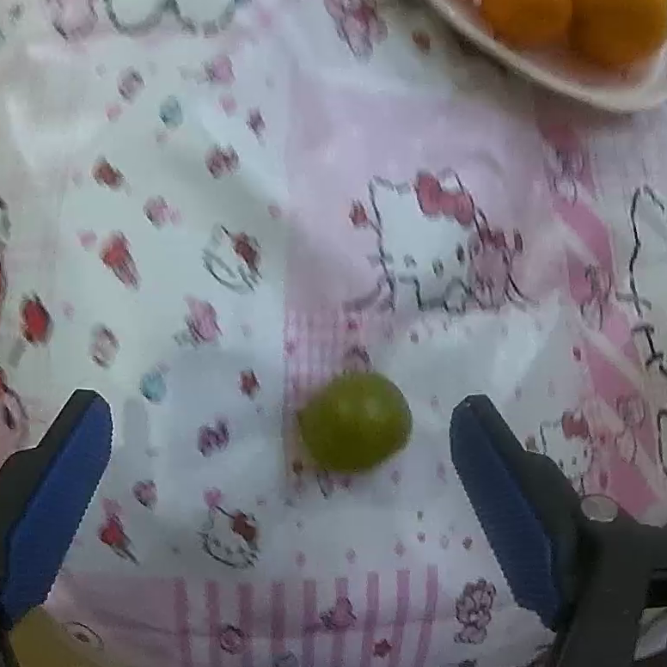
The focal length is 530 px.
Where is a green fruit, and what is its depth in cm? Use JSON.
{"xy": [359, 421], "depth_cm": 13.7}
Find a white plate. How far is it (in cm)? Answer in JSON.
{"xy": [641, 88], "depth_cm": 20.4}
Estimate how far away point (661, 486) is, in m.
0.154
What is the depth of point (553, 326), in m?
0.180
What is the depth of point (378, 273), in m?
0.169
